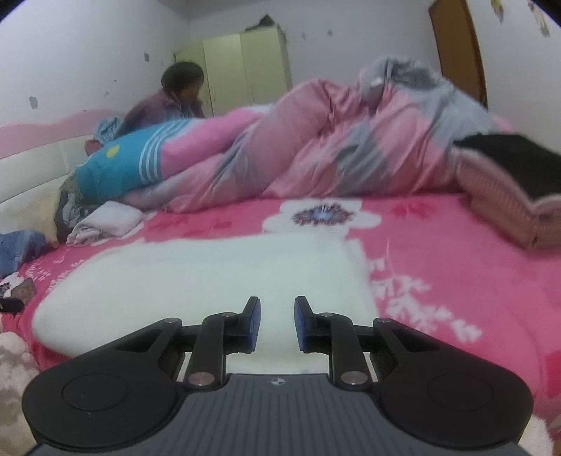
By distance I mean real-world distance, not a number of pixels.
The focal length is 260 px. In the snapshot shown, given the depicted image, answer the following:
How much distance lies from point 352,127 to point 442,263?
0.481m

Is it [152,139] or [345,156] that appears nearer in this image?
[345,156]

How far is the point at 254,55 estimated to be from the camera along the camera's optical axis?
6.343 ft

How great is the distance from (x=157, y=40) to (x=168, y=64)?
0.293m

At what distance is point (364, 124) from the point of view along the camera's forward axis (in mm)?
630

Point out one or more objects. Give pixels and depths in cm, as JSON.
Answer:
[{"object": "person", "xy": [172, 98], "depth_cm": 109.2}, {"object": "pink bed sheet", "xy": [438, 246], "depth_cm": 35.4}, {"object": "pale cupboard", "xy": [245, 67], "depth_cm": 199.6}]

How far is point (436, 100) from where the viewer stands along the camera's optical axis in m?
0.589

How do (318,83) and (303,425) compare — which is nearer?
(303,425)

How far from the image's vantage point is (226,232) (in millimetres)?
549

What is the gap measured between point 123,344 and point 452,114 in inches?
32.71

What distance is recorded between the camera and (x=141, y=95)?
1654 millimetres

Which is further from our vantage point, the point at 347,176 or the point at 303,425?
the point at 347,176

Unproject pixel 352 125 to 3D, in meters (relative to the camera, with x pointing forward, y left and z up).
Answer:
(0.667, -0.211, 0.324)

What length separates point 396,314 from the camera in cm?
23.8

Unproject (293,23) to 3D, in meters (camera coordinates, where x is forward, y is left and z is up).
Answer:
(2.038, -0.165, 2.271)

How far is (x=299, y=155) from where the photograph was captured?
27.06 inches

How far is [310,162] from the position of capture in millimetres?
645

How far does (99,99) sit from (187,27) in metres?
1.781
